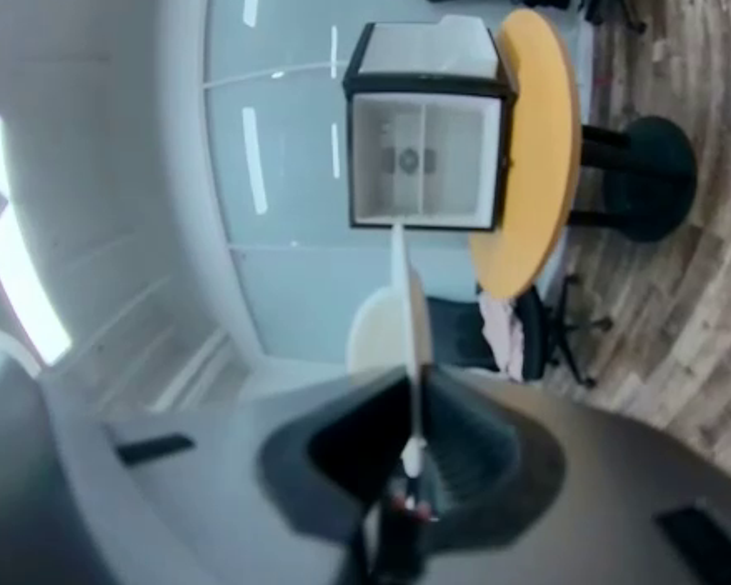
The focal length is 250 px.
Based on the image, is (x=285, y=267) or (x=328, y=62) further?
(x=285, y=267)

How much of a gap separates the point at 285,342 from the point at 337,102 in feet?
5.924

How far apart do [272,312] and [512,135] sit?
6.300ft

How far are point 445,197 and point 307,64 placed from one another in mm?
1031

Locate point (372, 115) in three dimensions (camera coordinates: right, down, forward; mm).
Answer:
(2, -582, 710)

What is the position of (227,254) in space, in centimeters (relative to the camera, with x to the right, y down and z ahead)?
(-99.7, -24.5, 173.6)

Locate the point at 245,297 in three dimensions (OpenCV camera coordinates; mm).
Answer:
(-935, 57, 1949)

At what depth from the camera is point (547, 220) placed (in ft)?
1.291

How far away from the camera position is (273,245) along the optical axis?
1.622 meters

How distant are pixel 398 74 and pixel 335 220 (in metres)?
0.993

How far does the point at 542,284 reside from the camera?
4.745 ft

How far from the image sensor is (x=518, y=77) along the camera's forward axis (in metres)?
0.419

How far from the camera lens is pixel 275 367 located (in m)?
2.354

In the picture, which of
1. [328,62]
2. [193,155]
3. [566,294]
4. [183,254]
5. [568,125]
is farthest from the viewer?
[183,254]

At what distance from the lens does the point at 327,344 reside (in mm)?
2042

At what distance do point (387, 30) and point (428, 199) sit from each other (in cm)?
59.9

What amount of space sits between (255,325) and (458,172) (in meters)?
1.957

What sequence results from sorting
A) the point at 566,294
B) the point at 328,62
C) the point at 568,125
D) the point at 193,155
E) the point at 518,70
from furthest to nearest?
the point at 193,155 → the point at 566,294 → the point at 328,62 → the point at 518,70 → the point at 568,125

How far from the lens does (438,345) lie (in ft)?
5.079

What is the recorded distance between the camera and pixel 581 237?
1065 millimetres

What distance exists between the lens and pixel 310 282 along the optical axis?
1.723m

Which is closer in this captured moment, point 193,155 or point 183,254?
point 193,155

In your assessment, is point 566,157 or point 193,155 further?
point 193,155
